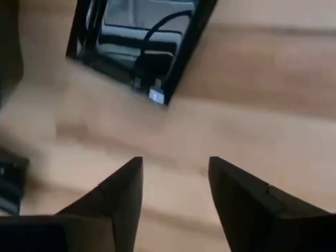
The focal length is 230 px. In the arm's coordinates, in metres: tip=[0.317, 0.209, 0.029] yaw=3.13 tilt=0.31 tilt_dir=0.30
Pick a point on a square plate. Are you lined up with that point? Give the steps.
Square plate: pixel (139, 42)
Where the gripper would land: (190, 135)
Error right in the image: about -0.028 m
Error up in the image: about 0.053 m
Image right, in the arm's axes = (cos(yaw), sin(yaw)) = (cos(3.13), sin(3.13)) = (-1.000, 0.012)
Image up, in the arm's axes = (-sin(yaw), cos(yaw)) = (-0.012, -1.000)
Move = error right * image right + error up * image up = -0.028 * (-1.000, 0.012) + 0.053 * (-0.012, -1.000) = (0.027, -0.053) m
Goal = tip + move = (0.317, 0.209) + (0.027, -0.053) = (0.344, 0.156) m
Length of the move = sqrt(0.027^2 + (-0.053)^2) = 0.059 m
Lined up (within 0.02 m)? 0.059 >= 0.02, so no
